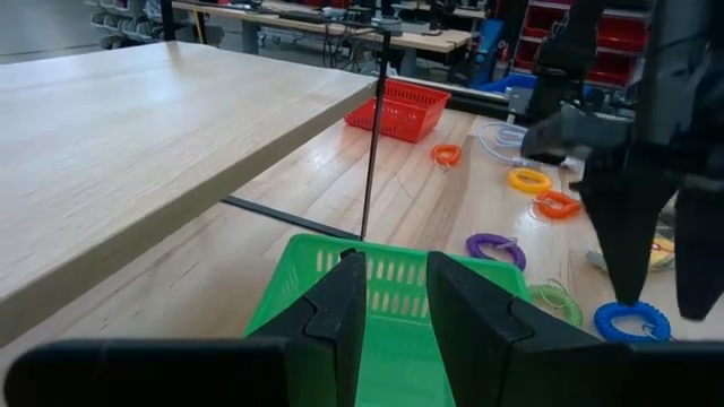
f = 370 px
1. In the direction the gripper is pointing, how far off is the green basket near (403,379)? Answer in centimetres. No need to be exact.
9 centimetres.
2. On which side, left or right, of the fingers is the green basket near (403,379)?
Right.
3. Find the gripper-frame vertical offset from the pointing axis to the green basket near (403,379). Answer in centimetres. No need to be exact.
13 centimetres down.
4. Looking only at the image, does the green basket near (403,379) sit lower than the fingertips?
Yes.
